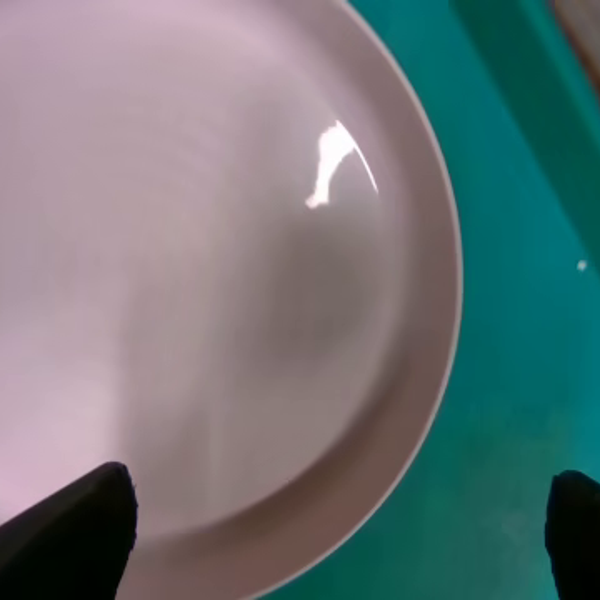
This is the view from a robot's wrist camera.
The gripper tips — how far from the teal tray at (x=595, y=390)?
About 101 millimeters straight-line.
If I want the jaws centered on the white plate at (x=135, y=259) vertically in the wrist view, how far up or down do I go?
17 millimeters up in the wrist view.
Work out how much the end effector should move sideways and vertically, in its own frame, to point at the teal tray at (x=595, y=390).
You'd move 76 millimeters right and 22 millimeters down.
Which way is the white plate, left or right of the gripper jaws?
My answer: left.
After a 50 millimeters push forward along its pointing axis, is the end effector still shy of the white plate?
yes
